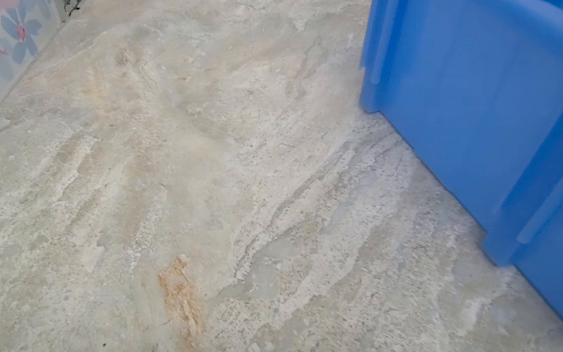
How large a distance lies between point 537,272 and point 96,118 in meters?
0.311

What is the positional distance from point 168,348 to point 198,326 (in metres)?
0.018

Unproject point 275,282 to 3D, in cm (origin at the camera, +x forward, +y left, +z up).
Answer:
(21.9, 0.5, -5.6)

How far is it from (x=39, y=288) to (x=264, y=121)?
7.52 inches

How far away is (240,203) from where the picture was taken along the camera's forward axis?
0.256m

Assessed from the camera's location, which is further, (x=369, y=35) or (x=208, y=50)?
(x=208, y=50)

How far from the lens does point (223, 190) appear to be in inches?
10.37

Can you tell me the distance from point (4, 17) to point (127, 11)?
0.442 ft

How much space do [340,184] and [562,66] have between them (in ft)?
0.414

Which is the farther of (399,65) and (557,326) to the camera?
(399,65)

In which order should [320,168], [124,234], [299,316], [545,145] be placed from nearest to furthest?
[545,145] → [299,316] → [124,234] → [320,168]

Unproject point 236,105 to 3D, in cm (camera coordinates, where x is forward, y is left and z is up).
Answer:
(32.6, 4.0, 5.3)

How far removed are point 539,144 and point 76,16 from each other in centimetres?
45.1

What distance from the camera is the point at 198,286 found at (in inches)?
8.48

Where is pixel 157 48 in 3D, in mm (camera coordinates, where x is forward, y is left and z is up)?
(386, 126, 117)

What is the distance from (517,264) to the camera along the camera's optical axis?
229mm

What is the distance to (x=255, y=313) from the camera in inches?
8.13

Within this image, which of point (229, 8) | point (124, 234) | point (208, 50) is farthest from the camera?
point (229, 8)

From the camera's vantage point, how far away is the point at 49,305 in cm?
20.5

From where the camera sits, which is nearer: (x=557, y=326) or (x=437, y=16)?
(x=557, y=326)

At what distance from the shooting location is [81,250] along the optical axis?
0.752 ft

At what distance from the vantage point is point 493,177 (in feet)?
0.753

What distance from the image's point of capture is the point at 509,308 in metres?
0.217
